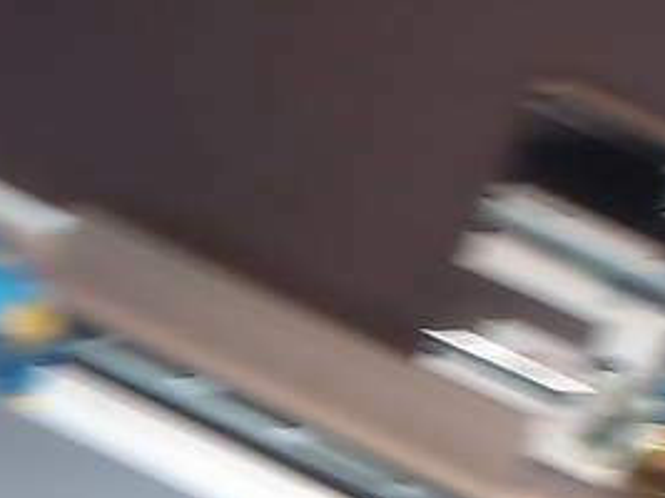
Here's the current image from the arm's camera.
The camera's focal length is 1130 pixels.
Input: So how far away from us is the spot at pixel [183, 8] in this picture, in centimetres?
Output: Close to 78.3 centimetres.
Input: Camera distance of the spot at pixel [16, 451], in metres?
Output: Its depth is about 0.623 metres.
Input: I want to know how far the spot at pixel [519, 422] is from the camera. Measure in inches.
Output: Estimated at 28.7 inches.
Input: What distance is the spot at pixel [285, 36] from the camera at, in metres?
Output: That's 0.756 metres.
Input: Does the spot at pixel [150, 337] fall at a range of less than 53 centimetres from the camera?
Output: no
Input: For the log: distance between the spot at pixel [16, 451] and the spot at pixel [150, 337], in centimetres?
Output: My estimate is 19.5 centimetres.
